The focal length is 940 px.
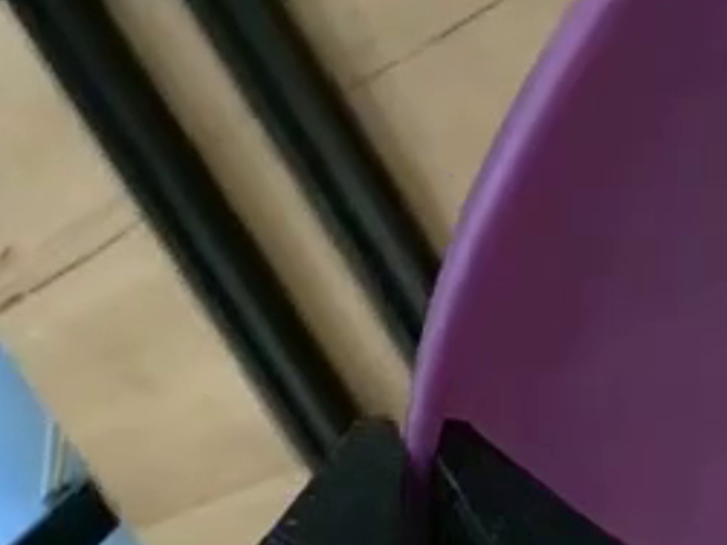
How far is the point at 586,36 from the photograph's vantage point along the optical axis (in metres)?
0.084

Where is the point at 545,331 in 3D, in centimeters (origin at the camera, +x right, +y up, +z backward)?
(2.1, -0.7, -10.9)

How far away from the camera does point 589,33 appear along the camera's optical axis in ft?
0.276

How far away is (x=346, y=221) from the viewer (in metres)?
0.282

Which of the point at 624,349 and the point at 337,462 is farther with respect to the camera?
the point at 624,349

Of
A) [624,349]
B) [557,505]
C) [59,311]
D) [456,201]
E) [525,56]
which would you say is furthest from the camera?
[59,311]

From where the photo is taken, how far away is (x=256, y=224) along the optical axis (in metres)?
0.306

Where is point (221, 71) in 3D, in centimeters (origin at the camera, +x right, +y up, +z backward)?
(-4.4, 6.2, -29.1)

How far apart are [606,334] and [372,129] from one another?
7.03 inches

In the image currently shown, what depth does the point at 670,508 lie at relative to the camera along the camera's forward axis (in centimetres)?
12.7

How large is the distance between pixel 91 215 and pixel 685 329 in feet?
0.842

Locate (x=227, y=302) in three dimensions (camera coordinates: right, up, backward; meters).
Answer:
(-0.044, -0.010, -0.304)

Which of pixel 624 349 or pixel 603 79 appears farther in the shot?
pixel 624 349

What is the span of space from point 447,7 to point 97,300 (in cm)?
17.0

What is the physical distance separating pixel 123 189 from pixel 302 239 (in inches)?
2.74

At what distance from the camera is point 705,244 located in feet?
0.371

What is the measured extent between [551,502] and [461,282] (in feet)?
0.075

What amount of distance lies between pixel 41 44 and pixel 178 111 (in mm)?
46

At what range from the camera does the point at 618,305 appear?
0.112 meters

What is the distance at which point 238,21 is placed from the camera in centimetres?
26.9

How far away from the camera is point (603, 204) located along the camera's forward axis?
0.104 meters

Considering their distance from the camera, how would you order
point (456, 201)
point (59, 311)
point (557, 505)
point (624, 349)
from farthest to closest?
1. point (59, 311)
2. point (456, 201)
3. point (624, 349)
4. point (557, 505)

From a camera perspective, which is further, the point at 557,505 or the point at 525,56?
the point at 525,56
